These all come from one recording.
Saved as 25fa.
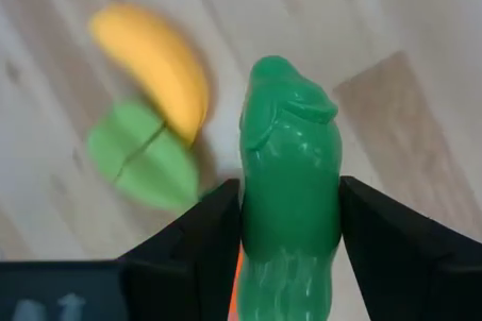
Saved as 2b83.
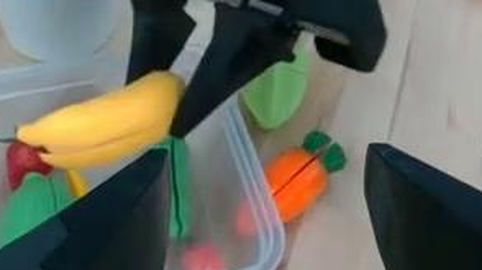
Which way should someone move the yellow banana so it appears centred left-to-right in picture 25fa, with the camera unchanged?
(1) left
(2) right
(2) right
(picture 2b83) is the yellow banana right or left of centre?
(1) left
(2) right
(1) left
